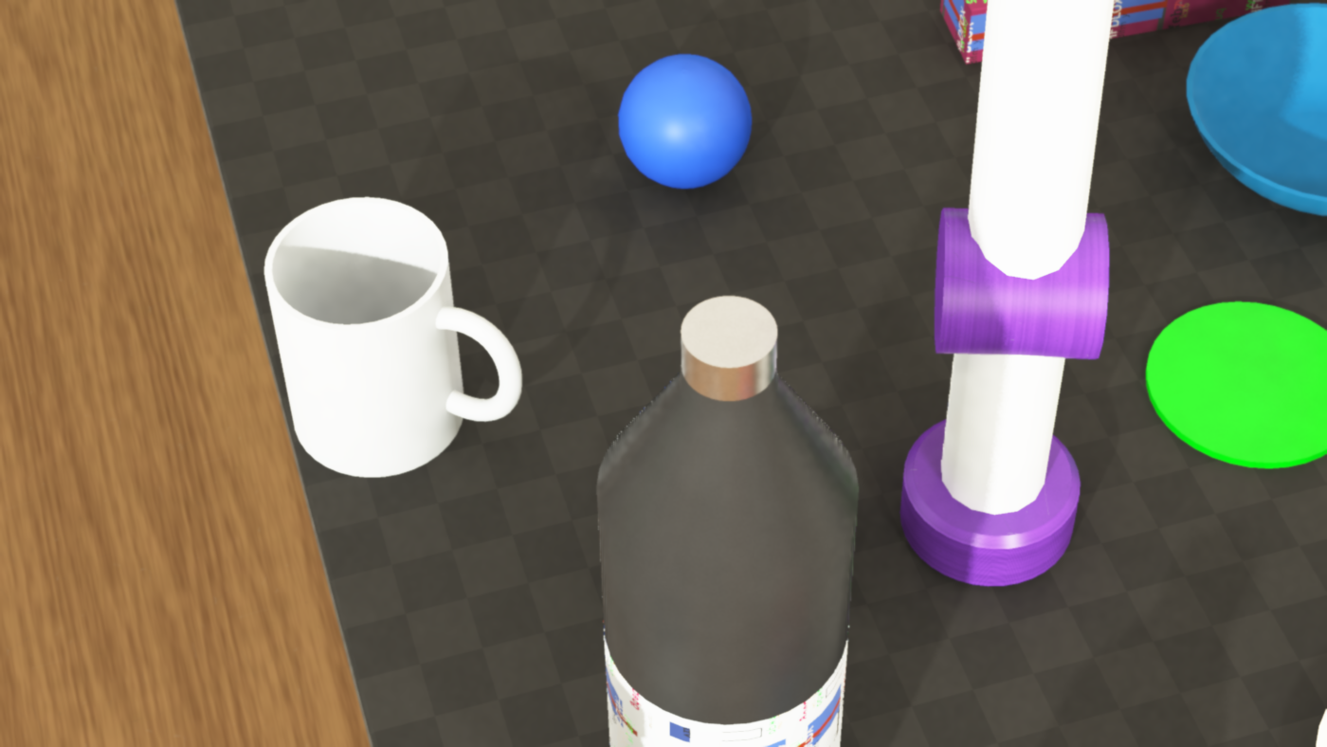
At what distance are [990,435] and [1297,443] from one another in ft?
0.61

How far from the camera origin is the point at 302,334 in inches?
41.80

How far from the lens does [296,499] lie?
2283 millimetres

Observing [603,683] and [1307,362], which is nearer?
[603,683]

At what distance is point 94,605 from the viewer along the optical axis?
220.7 centimetres

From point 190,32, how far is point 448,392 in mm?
328

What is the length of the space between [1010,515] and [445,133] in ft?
1.27

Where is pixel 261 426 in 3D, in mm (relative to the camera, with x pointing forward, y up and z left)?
(2342, -50, 384)

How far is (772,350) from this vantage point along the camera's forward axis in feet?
2.50

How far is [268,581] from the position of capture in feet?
7.29

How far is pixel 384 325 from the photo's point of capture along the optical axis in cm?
105.3

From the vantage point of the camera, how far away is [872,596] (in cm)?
107.9

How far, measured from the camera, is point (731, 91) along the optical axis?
3.969ft

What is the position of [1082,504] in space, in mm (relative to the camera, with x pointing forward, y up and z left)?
(1111, -59, -190)

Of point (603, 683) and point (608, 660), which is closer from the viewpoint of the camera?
point (608, 660)

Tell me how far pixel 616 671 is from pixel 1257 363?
428mm

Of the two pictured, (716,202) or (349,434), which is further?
(716,202)

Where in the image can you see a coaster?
(1243,384)

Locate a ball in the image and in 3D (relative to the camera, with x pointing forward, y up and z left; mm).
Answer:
(684, 121), at (1198, 123, -10)
